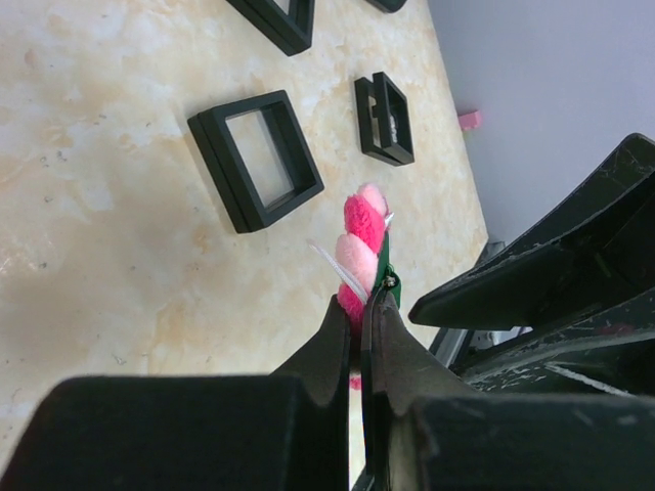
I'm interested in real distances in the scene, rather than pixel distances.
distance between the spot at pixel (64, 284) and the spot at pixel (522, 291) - 7 inches.
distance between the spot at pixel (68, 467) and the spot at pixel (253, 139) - 10 inches.
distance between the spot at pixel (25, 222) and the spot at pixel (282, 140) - 6 inches.
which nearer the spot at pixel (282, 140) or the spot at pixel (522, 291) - The spot at pixel (522, 291).
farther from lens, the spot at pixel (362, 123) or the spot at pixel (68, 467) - The spot at pixel (362, 123).
